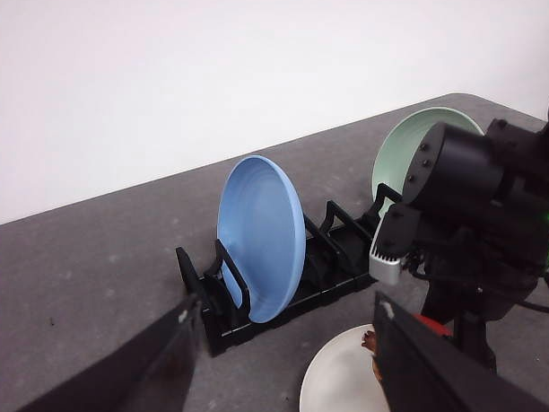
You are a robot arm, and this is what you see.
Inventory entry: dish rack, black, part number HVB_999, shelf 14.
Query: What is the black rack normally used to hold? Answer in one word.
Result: Dishes
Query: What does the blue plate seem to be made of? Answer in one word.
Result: Plastic
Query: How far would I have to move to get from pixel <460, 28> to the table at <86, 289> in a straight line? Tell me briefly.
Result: Roughly 97 centimetres.
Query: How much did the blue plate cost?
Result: The photo doesn't show what the blue plate cost, so I can't tell.
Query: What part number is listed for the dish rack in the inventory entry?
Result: The part number listed for the dish rack is HVB_999.
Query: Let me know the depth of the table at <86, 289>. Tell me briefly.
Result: Maybe 58 centimetres.
